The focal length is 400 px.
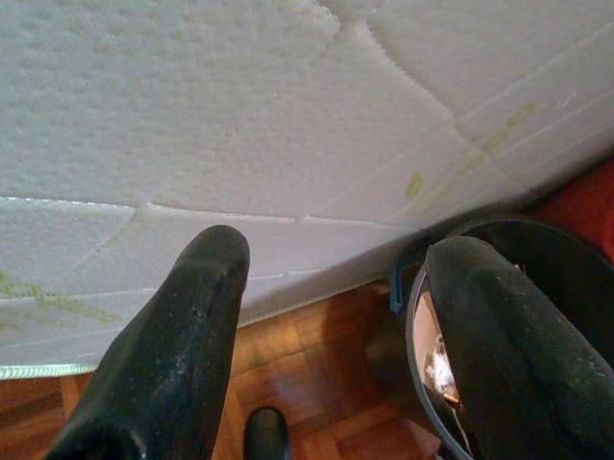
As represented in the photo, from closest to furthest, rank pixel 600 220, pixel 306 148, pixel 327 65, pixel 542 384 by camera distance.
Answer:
1. pixel 542 384
2. pixel 327 65
3. pixel 306 148
4. pixel 600 220

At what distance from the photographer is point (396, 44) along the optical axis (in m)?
0.140

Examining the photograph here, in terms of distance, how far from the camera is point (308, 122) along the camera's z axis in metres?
0.166

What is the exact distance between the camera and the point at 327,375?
643mm

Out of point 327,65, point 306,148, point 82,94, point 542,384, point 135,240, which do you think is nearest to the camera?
point 542,384

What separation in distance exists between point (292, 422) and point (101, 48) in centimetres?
62.9

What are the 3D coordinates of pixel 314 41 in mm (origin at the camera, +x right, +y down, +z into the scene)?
(2, -60, 124)

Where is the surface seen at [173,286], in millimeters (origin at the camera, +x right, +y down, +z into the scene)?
(-24, 10, 71)

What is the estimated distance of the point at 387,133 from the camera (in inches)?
7.90

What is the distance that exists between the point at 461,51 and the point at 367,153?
7.1 centimetres

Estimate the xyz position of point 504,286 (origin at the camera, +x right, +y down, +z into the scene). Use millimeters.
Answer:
(37, 11, 71)

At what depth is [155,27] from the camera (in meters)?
0.100

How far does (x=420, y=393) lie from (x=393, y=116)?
11.63 inches

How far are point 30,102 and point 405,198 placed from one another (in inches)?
10.49

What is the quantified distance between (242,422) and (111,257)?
487mm

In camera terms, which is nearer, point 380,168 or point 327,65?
point 327,65

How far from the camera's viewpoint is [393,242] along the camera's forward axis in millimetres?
463

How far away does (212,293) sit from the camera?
7.1cm

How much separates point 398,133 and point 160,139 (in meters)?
0.121

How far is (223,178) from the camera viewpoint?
0.184 m

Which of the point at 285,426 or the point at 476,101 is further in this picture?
the point at 285,426

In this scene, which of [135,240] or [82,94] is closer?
[82,94]

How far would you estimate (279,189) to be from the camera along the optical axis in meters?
0.217
